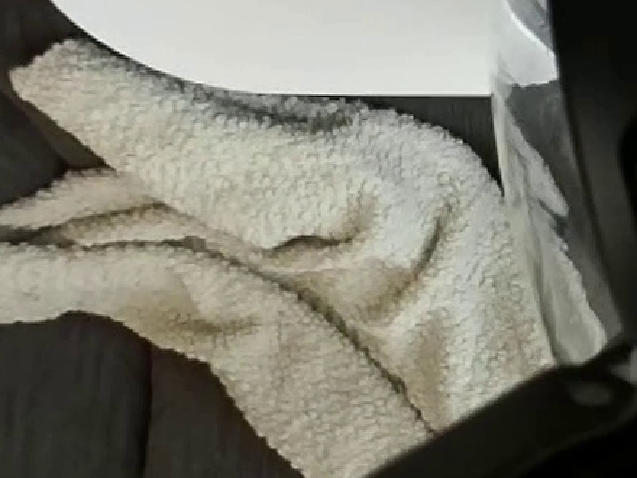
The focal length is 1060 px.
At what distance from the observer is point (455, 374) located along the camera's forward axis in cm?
106.9

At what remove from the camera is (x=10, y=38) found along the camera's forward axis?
1.004 metres

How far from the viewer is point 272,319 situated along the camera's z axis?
1203 millimetres

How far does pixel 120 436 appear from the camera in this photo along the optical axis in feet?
4.453

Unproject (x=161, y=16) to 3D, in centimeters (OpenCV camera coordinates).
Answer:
(-6.2, -9.2, 45.8)

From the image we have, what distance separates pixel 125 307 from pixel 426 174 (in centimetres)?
45.9

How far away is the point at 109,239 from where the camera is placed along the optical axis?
123.0cm

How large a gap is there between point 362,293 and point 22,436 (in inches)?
20.10

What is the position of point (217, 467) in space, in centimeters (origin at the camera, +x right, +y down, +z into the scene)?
(-11.1, 26.7, 131.6)

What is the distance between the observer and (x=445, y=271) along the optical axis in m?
1.030

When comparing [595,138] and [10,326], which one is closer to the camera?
[595,138]

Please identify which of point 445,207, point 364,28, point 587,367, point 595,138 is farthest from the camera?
point 445,207

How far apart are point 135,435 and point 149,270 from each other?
242 millimetres

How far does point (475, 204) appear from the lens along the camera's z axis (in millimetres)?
1024

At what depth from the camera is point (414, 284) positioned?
1.046m

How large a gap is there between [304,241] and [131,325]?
339 mm

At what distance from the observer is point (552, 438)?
0.356ft

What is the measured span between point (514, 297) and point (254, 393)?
1.118ft

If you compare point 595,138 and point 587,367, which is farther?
point 595,138

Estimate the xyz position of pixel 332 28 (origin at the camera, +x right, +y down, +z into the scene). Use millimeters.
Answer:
(6, -88, 449)

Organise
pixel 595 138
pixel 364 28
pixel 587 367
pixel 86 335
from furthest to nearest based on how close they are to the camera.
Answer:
pixel 86 335
pixel 364 28
pixel 595 138
pixel 587 367

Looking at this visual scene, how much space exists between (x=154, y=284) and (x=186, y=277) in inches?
1.86
